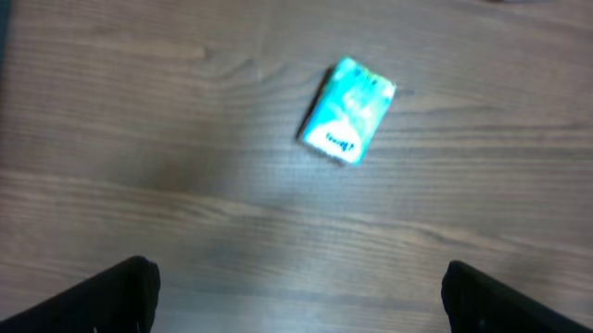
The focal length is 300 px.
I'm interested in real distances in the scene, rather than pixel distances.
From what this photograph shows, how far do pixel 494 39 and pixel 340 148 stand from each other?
0.195 m

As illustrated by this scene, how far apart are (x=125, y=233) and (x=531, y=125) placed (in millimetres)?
383

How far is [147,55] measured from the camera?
24.3 cm

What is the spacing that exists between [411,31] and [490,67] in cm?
8.6

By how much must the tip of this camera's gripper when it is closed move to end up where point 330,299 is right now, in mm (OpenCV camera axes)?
(30, 83, 170)

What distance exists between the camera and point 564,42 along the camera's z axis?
0.970 feet

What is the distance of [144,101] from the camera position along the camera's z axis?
24.3cm

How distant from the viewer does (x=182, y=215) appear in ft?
0.813

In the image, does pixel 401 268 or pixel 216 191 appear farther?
pixel 401 268

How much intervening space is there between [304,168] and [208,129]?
88 mm

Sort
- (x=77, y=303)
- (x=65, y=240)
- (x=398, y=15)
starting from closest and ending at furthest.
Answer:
1. (x=77, y=303)
2. (x=65, y=240)
3. (x=398, y=15)

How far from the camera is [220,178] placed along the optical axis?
252mm

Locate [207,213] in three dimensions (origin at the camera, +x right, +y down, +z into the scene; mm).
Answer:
(-75, 38, 250)

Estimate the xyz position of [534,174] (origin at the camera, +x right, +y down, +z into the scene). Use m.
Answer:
(0.232, 0.007, 0.292)

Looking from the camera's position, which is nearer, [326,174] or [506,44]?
[326,174]

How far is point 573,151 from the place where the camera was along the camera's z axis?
29.7 cm

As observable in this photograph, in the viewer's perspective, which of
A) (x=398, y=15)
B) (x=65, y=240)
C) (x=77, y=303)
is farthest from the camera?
(x=398, y=15)

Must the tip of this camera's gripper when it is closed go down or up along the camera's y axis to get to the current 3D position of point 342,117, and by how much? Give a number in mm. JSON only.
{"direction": "up", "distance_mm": 73}

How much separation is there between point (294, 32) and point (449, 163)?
185 millimetres

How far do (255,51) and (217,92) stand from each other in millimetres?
48

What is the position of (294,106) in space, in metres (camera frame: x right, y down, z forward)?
(-0.003, -0.052, 0.260)

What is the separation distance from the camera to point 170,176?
0.246m

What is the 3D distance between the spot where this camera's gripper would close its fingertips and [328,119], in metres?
0.158

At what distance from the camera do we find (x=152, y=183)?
0.244 metres

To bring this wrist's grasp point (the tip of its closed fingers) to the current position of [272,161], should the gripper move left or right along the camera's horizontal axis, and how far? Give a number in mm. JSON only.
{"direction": "left", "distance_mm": 20}

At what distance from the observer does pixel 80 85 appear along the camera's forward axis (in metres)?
0.236
